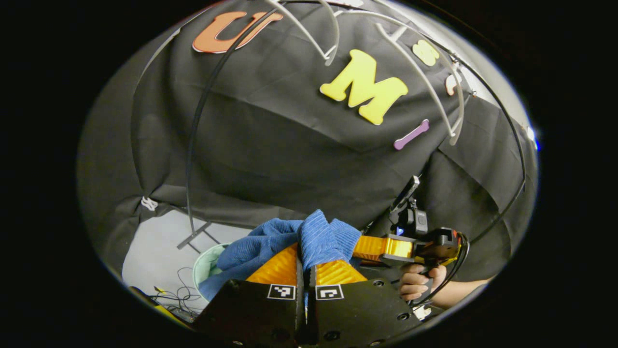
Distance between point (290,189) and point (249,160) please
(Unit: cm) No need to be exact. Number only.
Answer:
28
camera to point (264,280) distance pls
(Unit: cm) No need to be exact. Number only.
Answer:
8
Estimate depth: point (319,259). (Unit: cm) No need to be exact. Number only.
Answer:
11
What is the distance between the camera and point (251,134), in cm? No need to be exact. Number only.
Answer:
54
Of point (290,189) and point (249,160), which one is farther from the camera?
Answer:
point (290,189)
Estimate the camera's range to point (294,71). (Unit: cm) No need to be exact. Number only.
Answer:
40
